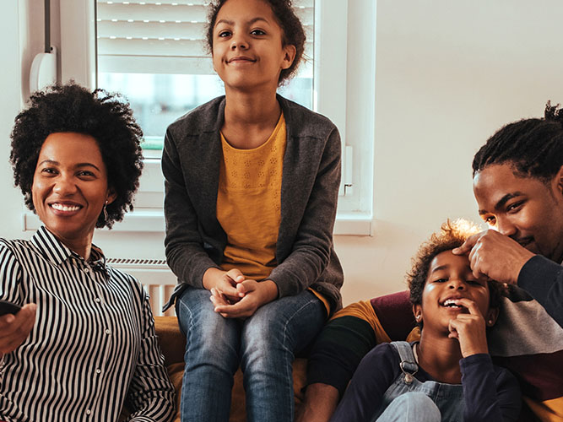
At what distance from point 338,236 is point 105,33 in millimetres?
1120

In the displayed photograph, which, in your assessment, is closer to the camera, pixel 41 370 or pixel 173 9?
pixel 41 370

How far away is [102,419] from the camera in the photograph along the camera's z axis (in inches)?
58.4

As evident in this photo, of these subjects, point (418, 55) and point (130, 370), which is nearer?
point (130, 370)

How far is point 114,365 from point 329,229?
0.63m

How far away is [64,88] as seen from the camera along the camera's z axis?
1.71 meters

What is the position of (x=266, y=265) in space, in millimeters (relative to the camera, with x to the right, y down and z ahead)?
(-38, 140, 1828)

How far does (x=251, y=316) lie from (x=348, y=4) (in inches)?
51.5

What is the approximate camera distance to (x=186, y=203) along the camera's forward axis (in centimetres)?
186

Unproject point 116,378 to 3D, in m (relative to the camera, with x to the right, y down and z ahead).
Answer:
(-0.35, 0.35, 1.52)

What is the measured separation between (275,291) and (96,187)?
0.46 meters

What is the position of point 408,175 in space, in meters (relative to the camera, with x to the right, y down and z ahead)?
(0.42, -0.12, 2.31)

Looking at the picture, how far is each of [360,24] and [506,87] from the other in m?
0.55

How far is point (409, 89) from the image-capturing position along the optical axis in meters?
2.29

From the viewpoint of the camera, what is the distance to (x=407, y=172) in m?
2.31

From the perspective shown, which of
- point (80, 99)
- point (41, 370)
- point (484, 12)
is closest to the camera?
point (41, 370)

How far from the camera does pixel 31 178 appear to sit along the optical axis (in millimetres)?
1661

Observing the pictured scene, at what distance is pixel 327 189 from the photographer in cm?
182

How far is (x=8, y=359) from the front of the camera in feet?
4.55

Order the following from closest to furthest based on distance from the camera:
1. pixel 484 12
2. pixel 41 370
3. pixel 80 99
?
pixel 41 370 < pixel 80 99 < pixel 484 12

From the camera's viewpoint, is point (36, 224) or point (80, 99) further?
point (36, 224)

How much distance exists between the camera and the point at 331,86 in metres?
2.47

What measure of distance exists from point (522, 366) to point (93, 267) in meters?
0.97
